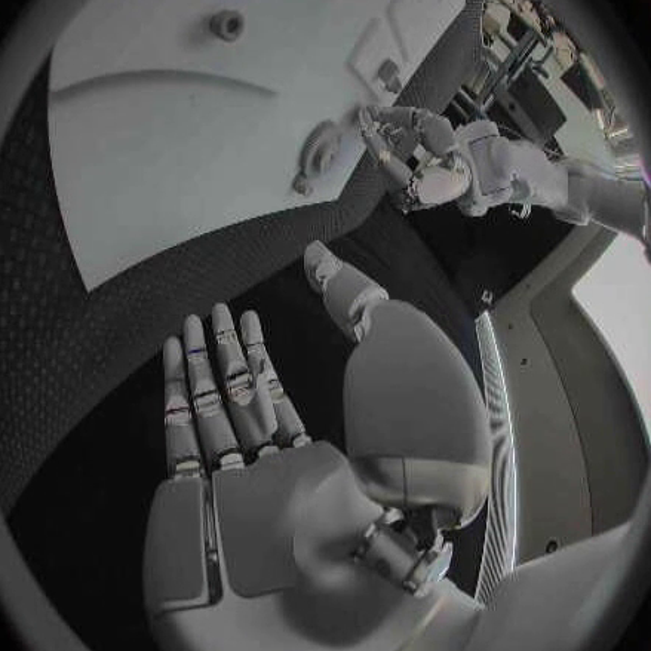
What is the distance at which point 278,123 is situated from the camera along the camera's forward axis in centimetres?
13.4

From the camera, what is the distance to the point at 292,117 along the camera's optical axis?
0.140 m

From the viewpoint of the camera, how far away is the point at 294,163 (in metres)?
0.192

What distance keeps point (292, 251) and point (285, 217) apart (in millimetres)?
114

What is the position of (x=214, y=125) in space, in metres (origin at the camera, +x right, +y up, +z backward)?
(-0.072, 0.108, -0.094)

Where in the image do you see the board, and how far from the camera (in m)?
[200,138], 0.093 m

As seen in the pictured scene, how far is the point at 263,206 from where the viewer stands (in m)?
0.205

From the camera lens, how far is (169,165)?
0.288 ft

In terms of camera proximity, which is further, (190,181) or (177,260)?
(177,260)

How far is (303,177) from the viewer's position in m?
0.214

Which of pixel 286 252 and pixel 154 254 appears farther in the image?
pixel 286 252

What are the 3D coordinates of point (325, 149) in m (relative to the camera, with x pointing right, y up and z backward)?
(0.002, 0.158, -0.189)

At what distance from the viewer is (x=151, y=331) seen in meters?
0.176

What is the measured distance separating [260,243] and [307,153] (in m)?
0.126

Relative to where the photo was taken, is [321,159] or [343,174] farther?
[343,174]

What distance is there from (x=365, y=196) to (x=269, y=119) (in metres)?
0.464

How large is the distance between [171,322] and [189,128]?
188 mm

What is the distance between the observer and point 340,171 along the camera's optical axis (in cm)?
29.0
